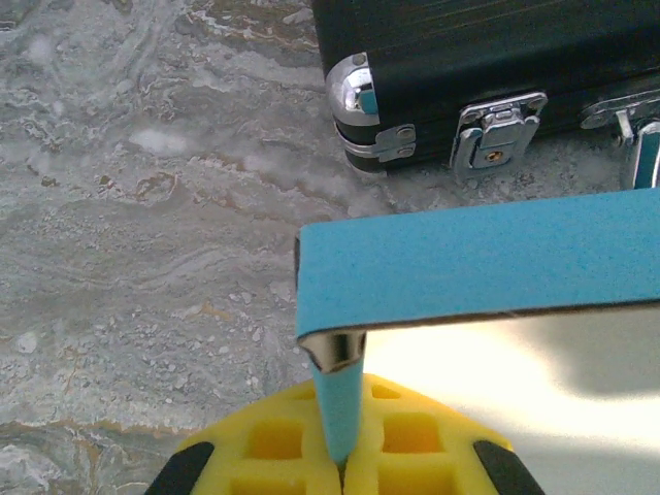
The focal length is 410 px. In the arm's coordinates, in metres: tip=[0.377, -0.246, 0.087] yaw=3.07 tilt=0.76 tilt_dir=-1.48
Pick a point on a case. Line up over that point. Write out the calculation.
Case: pixel (452, 83)
Where the gripper would land: (368, 390)
Error right in the image ≈ 0.033 m
Error up in the image ≈ 0.087 m
Image right, in the arm's axes = (cos(yaw), sin(yaw)) = (cos(3.07), sin(3.07)) = (-0.997, 0.072)
Image up, in the arm's axes = (-sin(yaw), cos(yaw)) = (-0.072, -0.997)
Move = error right · image right + error up · image up = 0.033 · (-0.997, 0.072) + 0.087 · (-0.072, -0.997) = (-0.039, -0.084) m
Target = tip + move = (0.377, -0.246) + (-0.039, -0.084) = (0.338, -0.330) m
Length of the move = √((-0.039)² + (-0.084)²) = 0.093 m
Lined up before the move (within 0.02 m)? 0.093 ≥ 0.02, so no
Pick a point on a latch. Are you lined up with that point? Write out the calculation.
Latch: pixel (496, 131)
Where the gripper would land: (368, 390)
Error right in the image ≈ 0.047 m
Error up in the image ≈ 0.080 m
Image right, in the arm's axes = (cos(yaw), sin(yaw)) = (cos(3.07), sin(3.07)) = (-0.997, 0.072)
Image up, in the arm's axes = (-sin(yaw), cos(yaw)) = (-0.072, -0.997)
Move = error right · image right + error up · image up = 0.047 · (-0.997, 0.072) + 0.080 · (-0.072, -0.997) = (-0.053, -0.076) m
Target = tip + move = (0.377, -0.246) + (-0.053, -0.076) = (0.324, -0.322) m
Length of the move = √((-0.053)² + (-0.076)²) = 0.093 m
Lined up (within 0.02 m)? 0.093 ≥ 0.02, so no
